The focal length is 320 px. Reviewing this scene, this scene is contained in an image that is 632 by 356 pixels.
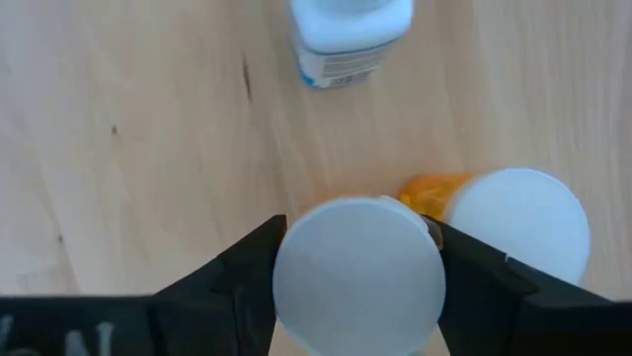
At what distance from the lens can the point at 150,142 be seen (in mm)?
199

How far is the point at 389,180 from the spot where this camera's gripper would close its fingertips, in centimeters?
6.1

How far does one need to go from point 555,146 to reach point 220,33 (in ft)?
0.660

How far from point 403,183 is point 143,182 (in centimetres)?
15.7

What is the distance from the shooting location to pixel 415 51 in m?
0.159

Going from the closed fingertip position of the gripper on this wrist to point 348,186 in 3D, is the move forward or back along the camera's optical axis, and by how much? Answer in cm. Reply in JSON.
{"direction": "forward", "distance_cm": 5.1}

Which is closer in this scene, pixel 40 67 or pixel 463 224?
pixel 463 224

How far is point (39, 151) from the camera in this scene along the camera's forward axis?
0.642ft

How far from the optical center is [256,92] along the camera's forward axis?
0.201m

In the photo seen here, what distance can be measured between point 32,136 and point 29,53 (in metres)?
0.050

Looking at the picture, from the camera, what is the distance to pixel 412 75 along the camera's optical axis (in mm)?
160

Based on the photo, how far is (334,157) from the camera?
0.523ft

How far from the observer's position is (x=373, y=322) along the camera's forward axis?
0.080 m

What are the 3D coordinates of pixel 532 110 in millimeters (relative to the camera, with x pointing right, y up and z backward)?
(113, 34, -164)

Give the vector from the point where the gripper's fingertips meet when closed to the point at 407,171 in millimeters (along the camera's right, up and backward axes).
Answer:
(36, 21, -52)

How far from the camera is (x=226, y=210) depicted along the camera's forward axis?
0.203m

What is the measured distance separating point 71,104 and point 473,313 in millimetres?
236

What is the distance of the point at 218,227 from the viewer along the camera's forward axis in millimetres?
203

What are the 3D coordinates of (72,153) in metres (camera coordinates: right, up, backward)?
(-0.150, 0.014, -0.197)

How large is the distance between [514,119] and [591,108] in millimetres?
42

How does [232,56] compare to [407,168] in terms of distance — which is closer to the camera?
[407,168]

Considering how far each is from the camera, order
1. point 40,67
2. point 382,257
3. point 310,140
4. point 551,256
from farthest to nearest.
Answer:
point 40,67 > point 310,140 > point 551,256 > point 382,257

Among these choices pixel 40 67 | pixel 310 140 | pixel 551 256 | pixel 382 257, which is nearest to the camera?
pixel 382 257

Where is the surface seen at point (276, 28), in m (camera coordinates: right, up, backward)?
(-0.024, 0.093, -0.200)

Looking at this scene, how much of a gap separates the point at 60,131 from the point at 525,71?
269 millimetres

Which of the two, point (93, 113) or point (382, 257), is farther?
point (93, 113)

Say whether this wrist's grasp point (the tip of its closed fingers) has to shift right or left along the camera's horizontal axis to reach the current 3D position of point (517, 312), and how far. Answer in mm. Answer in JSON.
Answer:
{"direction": "right", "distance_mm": 27}
